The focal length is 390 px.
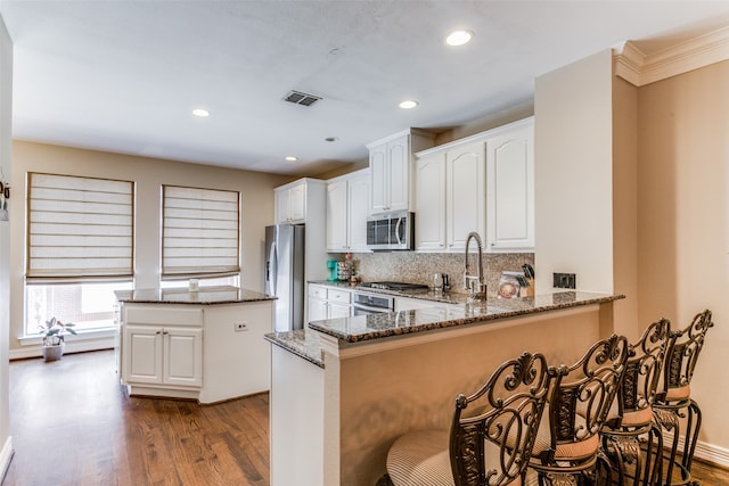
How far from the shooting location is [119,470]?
7.61 ft

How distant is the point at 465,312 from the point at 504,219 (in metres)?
1.81

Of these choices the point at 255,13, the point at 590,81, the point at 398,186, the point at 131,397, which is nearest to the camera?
the point at 255,13

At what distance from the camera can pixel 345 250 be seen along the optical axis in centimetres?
531

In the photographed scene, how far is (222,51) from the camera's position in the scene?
98.0 inches

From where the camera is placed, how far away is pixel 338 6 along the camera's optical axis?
2027 millimetres

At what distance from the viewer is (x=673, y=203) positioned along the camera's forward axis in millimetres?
2482

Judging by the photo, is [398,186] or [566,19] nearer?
[566,19]

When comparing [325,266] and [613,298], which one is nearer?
[613,298]

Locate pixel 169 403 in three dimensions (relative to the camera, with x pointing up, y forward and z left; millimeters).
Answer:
(-1380, 3344, 1678)

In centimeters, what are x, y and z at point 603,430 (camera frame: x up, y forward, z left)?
(-79, 164, -100)

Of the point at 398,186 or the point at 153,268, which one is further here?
the point at 153,268

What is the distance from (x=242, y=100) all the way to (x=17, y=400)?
3274mm

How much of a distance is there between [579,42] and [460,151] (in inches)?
54.7

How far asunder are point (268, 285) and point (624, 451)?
16.5ft

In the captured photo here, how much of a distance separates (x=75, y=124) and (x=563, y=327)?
474 centimetres

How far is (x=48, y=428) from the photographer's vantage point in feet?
9.37

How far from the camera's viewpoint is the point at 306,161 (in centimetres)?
560

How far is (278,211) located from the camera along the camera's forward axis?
6316mm

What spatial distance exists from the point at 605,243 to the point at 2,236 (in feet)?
11.8

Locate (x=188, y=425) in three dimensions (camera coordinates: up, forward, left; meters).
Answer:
(-1.37, 2.92, 1.32)

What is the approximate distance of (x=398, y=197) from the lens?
167 inches

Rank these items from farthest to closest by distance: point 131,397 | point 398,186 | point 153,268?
1. point 153,268
2. point 398,186
3. point 131,397
